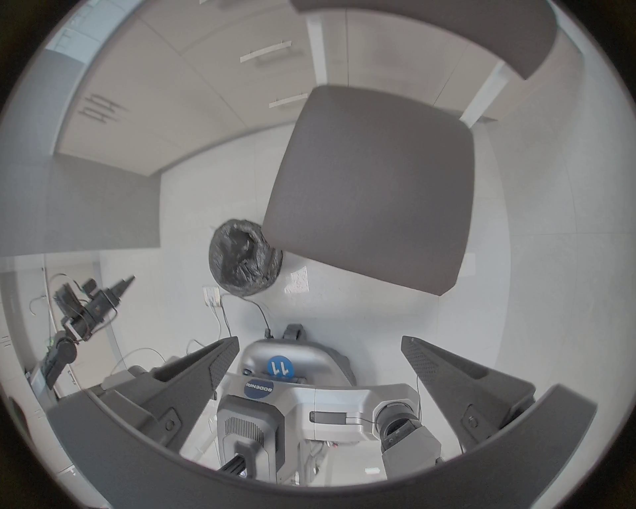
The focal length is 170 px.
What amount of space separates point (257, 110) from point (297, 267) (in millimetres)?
689

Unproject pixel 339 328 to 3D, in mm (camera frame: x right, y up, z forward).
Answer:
(101, -336, 746)

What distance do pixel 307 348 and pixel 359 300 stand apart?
309mm

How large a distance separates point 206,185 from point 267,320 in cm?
80.2

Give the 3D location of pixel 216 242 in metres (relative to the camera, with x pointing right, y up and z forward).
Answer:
(-0.340, 0.043, 0.527)

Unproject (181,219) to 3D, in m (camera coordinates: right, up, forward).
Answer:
(-0.828, 0.215, 0.861)

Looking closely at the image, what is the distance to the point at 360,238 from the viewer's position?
0.27m

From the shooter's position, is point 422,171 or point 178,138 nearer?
point 422,171

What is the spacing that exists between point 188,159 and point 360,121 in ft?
3.66

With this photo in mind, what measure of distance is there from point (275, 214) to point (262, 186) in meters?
0.56

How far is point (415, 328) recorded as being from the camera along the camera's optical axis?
0.68 m

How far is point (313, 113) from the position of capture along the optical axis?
0.28m

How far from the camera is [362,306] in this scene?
0.72m

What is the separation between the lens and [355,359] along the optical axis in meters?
0.74

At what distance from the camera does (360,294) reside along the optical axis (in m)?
0.72

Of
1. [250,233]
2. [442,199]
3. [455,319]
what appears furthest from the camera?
[455,319]

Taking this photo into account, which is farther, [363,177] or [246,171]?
[246,171]

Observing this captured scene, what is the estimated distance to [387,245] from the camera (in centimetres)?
26.3

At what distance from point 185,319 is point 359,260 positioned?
118.3cm

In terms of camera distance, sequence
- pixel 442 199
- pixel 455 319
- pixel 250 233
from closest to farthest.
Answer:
pixel 442 199 < pixel 250 233 < pixel 455 319

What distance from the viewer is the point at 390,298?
27.64 inches

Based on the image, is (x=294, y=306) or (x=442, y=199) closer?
(x=442, y=199)

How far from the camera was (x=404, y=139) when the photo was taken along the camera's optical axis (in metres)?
0.25
